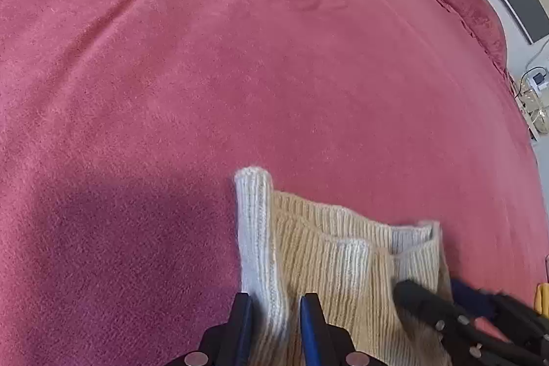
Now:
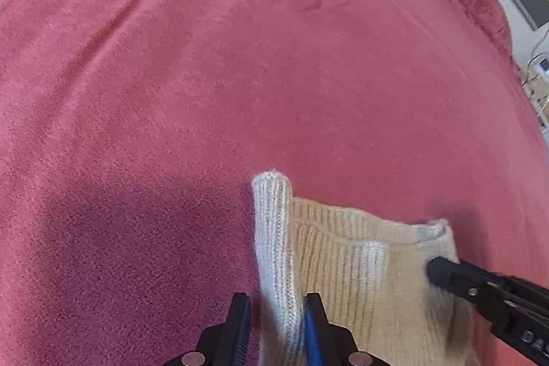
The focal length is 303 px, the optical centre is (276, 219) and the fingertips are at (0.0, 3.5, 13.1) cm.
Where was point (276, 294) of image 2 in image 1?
[260, 288]
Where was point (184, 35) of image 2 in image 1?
[182, 27]
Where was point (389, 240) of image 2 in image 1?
[374, 240]
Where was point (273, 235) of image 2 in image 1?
[255, 230]
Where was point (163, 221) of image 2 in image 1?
[151, 209]
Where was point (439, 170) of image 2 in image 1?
[427, 175]
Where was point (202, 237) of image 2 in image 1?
[189, 226]
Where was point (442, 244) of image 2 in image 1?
[430, 248]
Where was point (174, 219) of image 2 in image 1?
[162, 207]
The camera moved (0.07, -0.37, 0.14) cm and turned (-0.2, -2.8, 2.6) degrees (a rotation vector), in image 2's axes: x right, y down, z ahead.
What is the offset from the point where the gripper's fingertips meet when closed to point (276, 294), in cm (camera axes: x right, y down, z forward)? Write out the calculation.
Match in image 1: (260, 288)
Lens distortion: small
With the camera's turn undone = (260, 288) rotated by (0.2, 2.8, -2.6) degrees = (278, 287)
Disparity in y = 287 - 294 = -7 px, too small to triangulate
Estimated depth ≈ 12.4 cm
Right of the camera = (x - centre x) × depth / focal length = (276 - 276) × 12.4 / 303 = 0.0 cm
Down from the camera = (y - centre y) × depth / focal length = (294 - 219) × 12.4 / 303 = 3.1 cm
From the fingertips = (right, down, depth) - fingertips = (0.0, 3.1, 12.4) - (0.0, 3.5, 13.1) = (0.0, -0.4, -0.7) cm
Between the fingers? yes
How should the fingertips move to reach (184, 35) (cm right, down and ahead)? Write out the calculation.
Match in image 1: (182, 27)
Lens distortion: too large to triangulate
Estimated depth ≈ 16.3 cm
Right of the camera ≈ -5.9 cm
Down from the camera ≈ -11.9 cm
From the fingertips = (right, down, depth) - fingertips = (-5.9, -11.9, 16.3) - (0.0, 3.5, 13.1) = (-5.9, -15.4, 3.2) cm
Between the fingers? no
